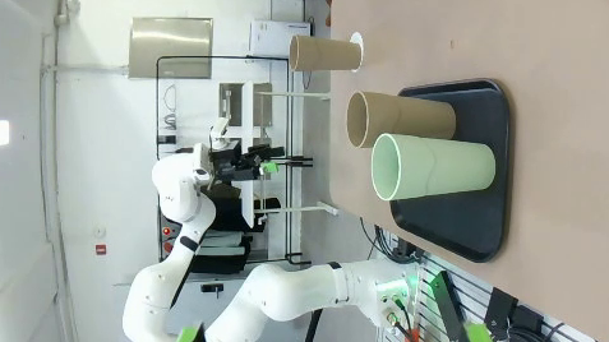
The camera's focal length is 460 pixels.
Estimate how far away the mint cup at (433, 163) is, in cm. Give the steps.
True size: about 7.2 cm
Opposite edges: (433, 139), (433, 194)
Apparent size = 194 - 139 = 55 px
Depth = focal length * true size / apparent size = 460 * 7.2 / 55 = 60.2 cm
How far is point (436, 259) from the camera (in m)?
1.013
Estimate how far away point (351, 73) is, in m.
1.104
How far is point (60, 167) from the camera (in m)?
4.085
